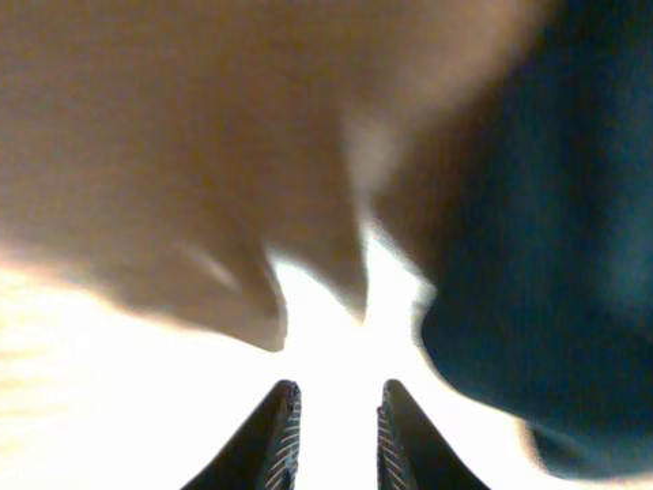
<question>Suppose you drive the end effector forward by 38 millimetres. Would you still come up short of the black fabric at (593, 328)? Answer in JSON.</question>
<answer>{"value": false}</answer>
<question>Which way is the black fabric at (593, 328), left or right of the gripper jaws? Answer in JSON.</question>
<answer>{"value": "right"}</answer>
